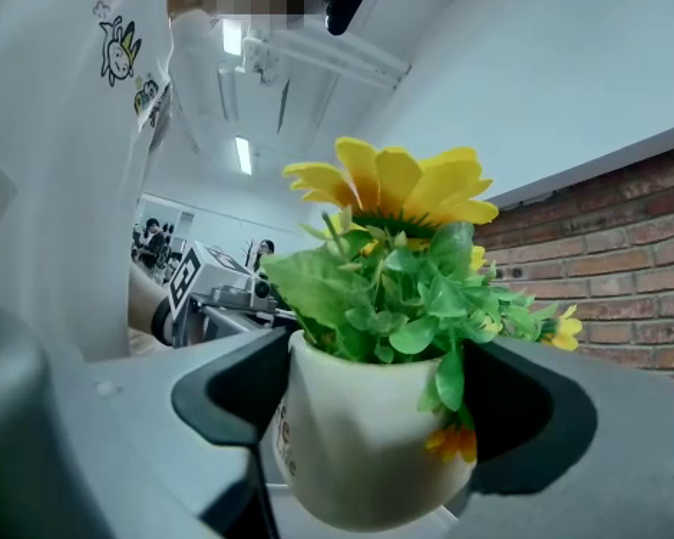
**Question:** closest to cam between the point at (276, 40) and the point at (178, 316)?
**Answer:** The point at (178, 316)

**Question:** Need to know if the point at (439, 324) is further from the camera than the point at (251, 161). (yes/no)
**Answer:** No

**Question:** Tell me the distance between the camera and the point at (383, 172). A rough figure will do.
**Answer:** 91 mm

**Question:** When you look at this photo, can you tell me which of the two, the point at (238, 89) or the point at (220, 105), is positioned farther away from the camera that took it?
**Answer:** The point at (220, 105)

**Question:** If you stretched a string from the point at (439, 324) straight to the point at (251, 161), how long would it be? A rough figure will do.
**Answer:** 3889 mm

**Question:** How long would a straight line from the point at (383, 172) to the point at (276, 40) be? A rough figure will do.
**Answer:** 1991 mm

